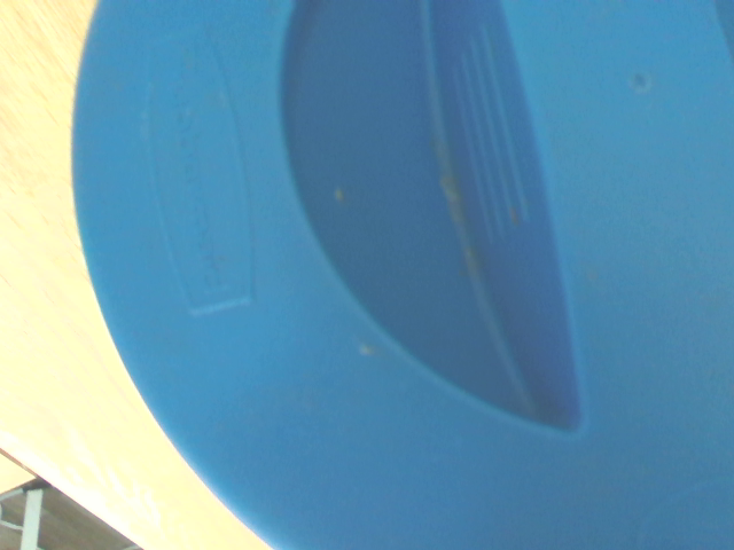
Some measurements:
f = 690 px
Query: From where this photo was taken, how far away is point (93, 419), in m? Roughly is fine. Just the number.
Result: 0.48
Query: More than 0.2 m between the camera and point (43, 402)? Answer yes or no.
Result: yes
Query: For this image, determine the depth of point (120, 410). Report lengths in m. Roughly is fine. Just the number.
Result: 0.48
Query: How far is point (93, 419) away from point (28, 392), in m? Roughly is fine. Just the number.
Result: 0.05
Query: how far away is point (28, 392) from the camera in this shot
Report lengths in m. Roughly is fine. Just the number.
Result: 0.44
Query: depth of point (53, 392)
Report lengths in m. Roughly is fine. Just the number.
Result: 0.45
